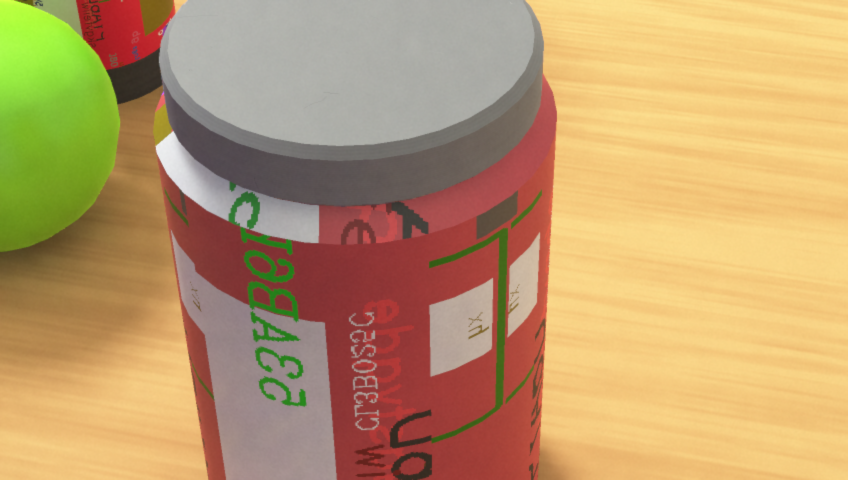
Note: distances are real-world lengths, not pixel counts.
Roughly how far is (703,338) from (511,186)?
15.6cm

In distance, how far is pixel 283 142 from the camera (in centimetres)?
29.8

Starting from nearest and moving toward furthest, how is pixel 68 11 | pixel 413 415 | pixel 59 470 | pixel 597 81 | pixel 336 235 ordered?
pixel 336 235 → pixel 413 415 → pixel 59 470 → pixel 68 11 → pixel 597 81

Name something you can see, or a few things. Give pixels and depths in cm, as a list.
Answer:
- jar [360,234]: 30.5 cm

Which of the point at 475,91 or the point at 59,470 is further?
the point at 59,470

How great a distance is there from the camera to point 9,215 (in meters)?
0.451

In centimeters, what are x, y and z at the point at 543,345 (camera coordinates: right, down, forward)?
(2.8, 2.5, 37.1)

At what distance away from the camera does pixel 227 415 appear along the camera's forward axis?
35.6 cm

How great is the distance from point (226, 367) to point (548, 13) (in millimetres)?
279

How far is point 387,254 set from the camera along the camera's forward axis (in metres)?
0.308

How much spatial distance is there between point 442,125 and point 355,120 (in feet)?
0.055

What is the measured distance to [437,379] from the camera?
1.100 ft

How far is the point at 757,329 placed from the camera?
456 millimetres

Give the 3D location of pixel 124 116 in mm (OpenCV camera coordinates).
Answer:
(-103, -42, 538)

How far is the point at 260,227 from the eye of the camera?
1.012 ft

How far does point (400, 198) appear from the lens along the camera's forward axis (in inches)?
11.97

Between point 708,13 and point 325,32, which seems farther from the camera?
point 708,13
